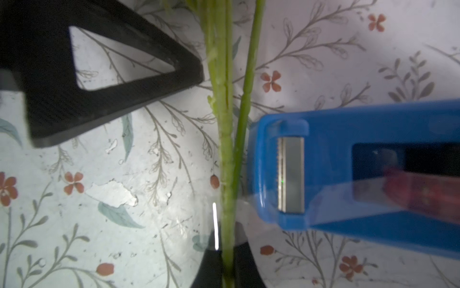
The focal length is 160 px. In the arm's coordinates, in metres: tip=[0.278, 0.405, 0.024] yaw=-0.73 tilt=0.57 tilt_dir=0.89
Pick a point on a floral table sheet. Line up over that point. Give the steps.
Floral table sheet: pixel (74, 224)
Spot straight below the gripper: (229, 229)
Gap right in the picture ~ -0.099 m
Gap up in the picture ~ 0.001 m
Picture right, in the arm's axes = (cos(yaw), sin(yaw)) = (cos(-0.73), sin(-0.73)) = (0.745, -0.667)
Picture up, in the arm's axes = (-sin(yaw), cos(yaw)) = (0.667, 0.745)
Move = gap right * picture right + gap up * picture up = -0.099 * (0.745, -0.667) + 0.001 * (0.667, 0.745) = (-0.073, 0.067) m
Goal = tip + move = (0.278, 0.405) + (-0.073, 0.067) = (0.205, 0.472) m
Length of the move = sqrt((-0.073)**2 + 0.067**2) = 0.099 m
Lined up already (within 0.02 m)? 0.099 >= 0.02, so no
